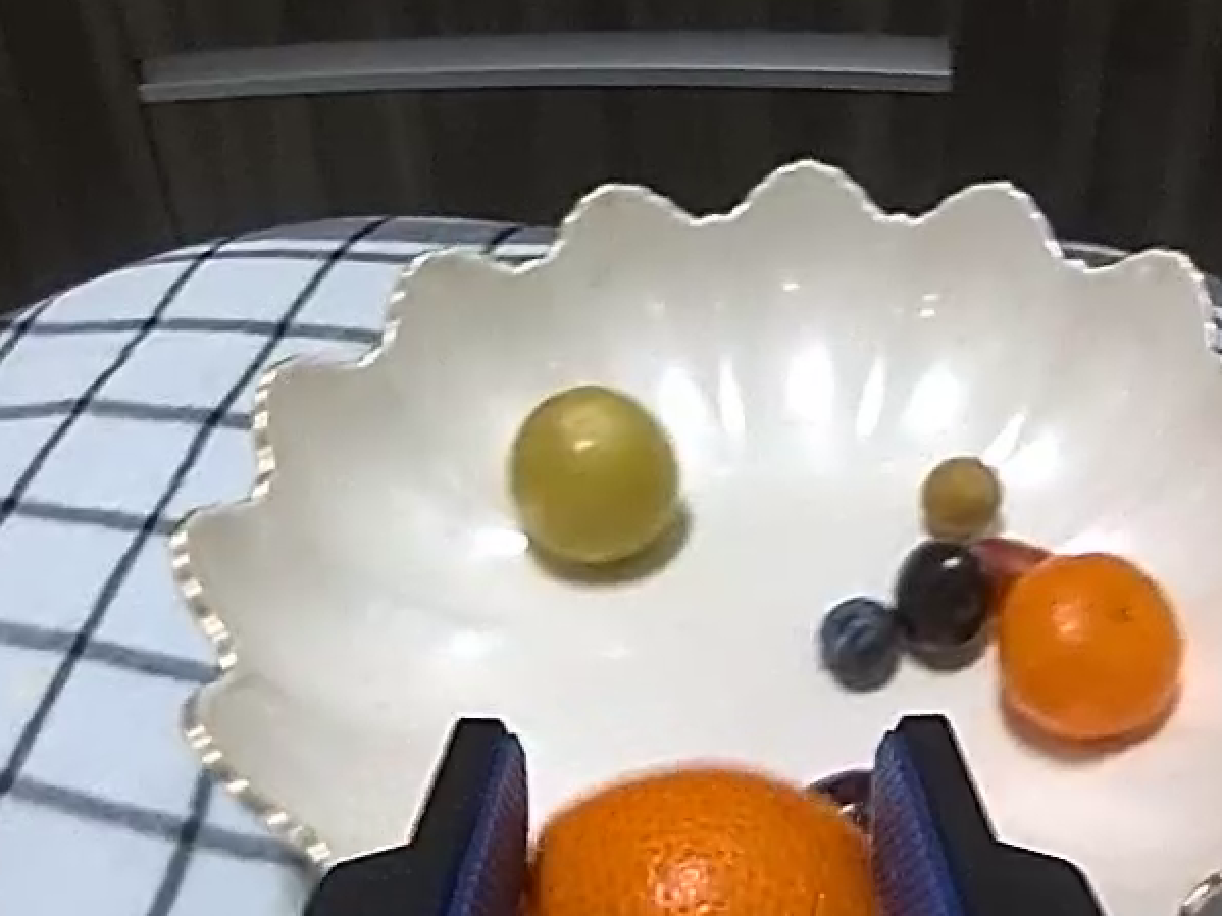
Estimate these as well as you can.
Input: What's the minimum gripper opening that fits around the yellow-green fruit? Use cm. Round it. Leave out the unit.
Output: 5
